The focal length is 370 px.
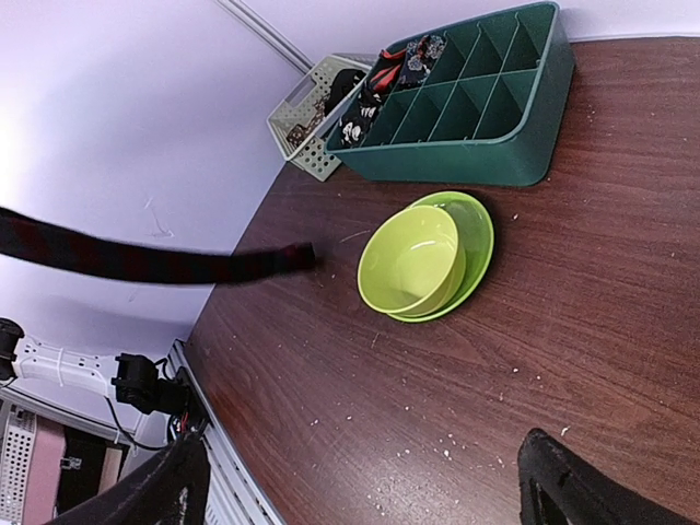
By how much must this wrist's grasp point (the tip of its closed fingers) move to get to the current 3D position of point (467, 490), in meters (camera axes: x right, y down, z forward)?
(0.089, 0.131, 0.158)

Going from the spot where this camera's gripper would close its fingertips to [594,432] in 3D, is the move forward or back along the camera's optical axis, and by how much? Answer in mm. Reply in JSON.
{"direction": "forward", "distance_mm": 116}

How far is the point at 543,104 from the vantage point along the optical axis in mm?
300

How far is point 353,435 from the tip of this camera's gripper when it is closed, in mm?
290

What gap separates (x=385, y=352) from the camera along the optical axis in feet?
1.24

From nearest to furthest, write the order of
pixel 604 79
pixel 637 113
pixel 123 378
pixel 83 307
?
pixel 637 113
pixel 604 79
pixel 123 378
pixel 83 307

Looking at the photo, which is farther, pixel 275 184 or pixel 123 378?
pixel 275 184

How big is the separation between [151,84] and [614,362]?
877 millimetres

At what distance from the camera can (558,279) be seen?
0.935 ft

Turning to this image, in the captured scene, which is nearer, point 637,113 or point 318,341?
point 637,113

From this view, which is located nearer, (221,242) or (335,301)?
(335,301)

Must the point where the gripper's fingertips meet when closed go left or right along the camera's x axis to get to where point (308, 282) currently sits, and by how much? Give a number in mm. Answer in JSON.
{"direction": "left", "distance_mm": 68}

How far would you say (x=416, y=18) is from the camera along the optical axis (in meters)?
0.53

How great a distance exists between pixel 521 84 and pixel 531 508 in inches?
15.37

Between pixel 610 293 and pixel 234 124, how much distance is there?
78.7 centimetres

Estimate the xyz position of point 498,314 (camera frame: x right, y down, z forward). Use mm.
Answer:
(127, 48, 311)

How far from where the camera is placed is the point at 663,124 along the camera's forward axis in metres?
0.26

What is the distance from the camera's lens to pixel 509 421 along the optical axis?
0.848ft

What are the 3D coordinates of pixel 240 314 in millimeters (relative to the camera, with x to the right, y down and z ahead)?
(-203, 95, 628)

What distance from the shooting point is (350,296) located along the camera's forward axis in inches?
17.95

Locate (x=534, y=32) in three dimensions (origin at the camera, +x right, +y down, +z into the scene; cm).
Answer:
(22.3, -28.5, 36.6)

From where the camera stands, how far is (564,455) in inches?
2.80

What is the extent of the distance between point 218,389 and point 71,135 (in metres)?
0.58

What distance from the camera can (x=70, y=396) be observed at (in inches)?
25.20

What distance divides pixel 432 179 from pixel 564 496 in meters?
0.40

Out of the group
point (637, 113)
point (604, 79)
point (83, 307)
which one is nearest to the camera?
point (637, 113)

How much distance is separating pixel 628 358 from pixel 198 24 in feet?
3.06
